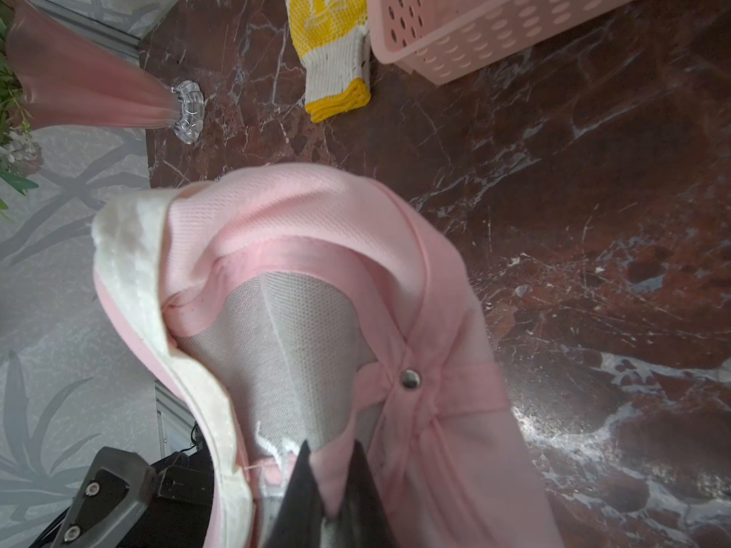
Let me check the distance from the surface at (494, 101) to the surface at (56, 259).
Approximately 30.9 in.
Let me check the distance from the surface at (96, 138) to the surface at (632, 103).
Approximately 33.1 in.
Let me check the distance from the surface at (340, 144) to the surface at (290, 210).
Approximately 11.2 in.
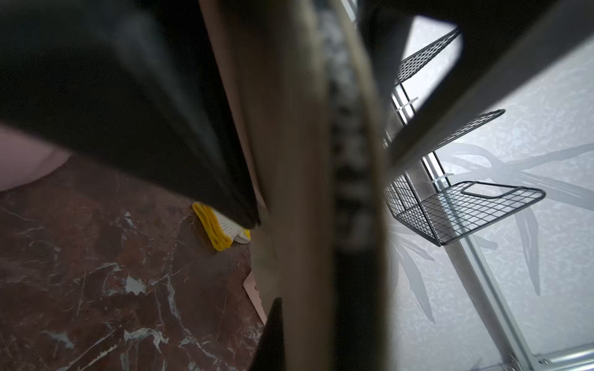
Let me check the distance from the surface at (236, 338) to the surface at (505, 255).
Approximately 24.0 in.
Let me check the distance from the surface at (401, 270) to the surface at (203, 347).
Approximately 19.5 in.
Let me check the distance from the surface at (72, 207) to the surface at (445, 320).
Approximately 29.5 in.
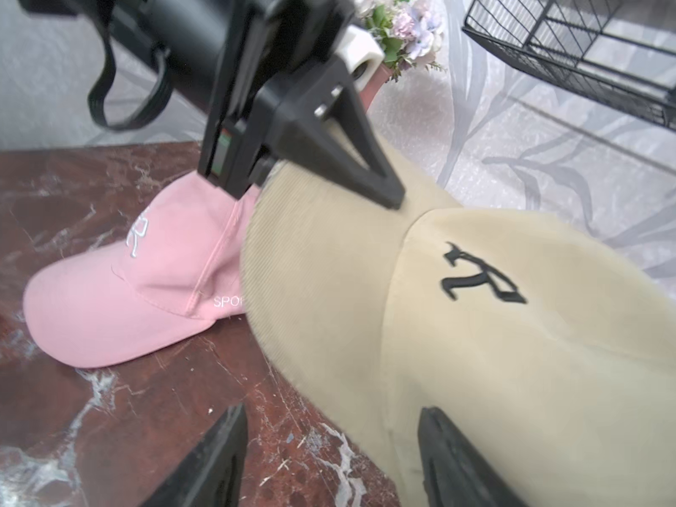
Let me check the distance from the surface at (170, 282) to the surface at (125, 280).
Approximately 2.0 in.
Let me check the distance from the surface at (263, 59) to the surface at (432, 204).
Approximately 4.9 in.
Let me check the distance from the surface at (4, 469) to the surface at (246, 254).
Approximately 10.6 in.
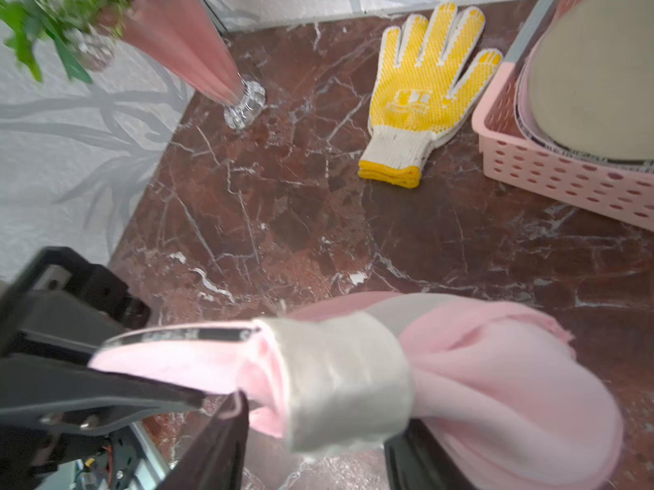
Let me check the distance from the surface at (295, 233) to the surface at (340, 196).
Approximately 3.1 in.
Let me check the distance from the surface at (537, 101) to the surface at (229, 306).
Approximately 16.0 in.
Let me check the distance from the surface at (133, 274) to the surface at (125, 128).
Approximately 12.3 in.
